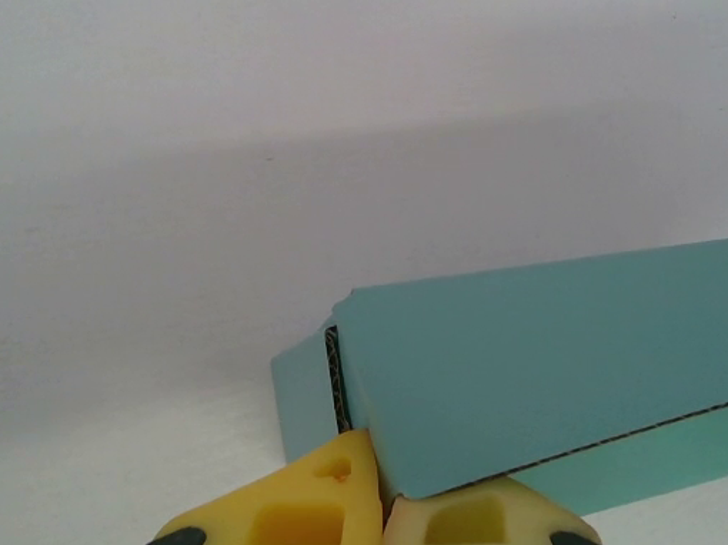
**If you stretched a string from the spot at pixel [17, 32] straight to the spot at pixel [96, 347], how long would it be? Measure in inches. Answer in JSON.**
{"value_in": 4.4}

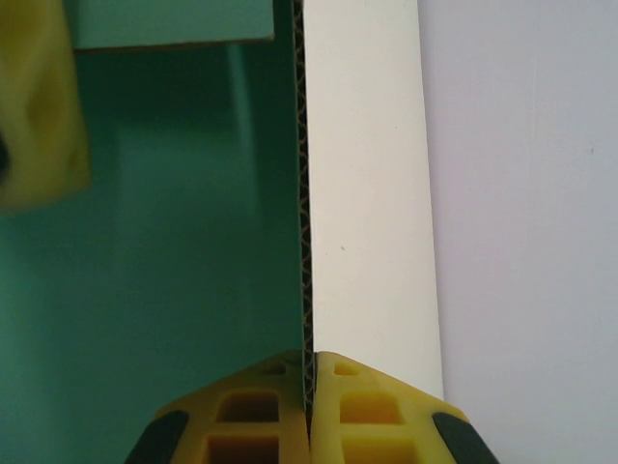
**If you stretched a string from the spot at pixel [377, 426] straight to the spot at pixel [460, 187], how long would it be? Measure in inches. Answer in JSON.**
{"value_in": 18.7}

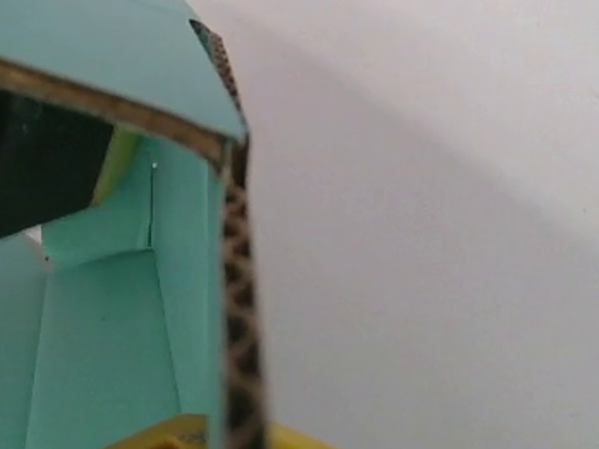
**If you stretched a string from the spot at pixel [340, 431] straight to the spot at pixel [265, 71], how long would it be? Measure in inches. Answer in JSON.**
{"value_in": 6.7}

